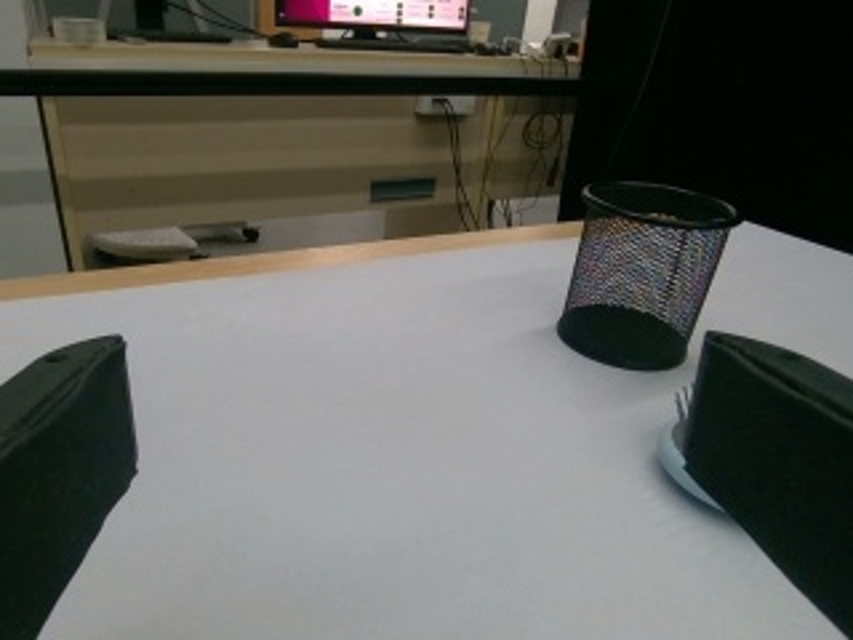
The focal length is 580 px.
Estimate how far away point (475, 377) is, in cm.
34.5
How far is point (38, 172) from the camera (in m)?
1.271
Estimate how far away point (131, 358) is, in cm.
34.9
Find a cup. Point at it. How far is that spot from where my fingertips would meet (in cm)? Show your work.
Where the fingertips would meet: at (397, 358), depth: about 11.4 cm
Cup: at (659, 225), depth: about 31.8 cm
Forward = object depth - fingertip depth = 31.8 - 11.4 = 20.4 cm
Right of the fingertips: about 16.2 cm
Down from the fingertips: about -6.0 cm
Straight-line distance = sqrt(forward^2 + right^2 + down^2) = sqrt(20.4^2 + 16.2^2 + (-6.0)^2) = 26.7 cm
